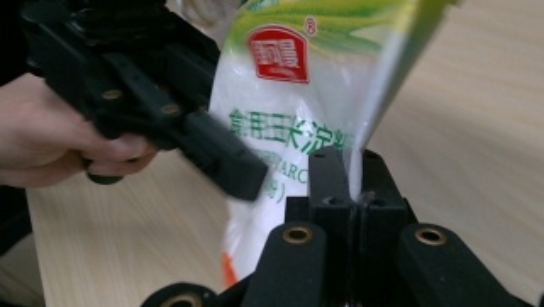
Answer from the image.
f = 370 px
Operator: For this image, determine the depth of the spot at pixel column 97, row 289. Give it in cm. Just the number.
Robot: 26.3
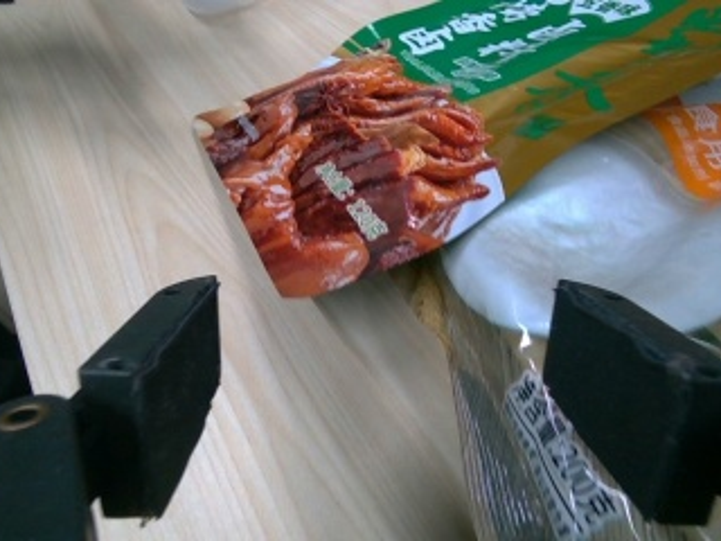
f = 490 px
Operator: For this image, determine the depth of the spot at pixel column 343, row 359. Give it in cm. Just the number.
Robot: 16.8
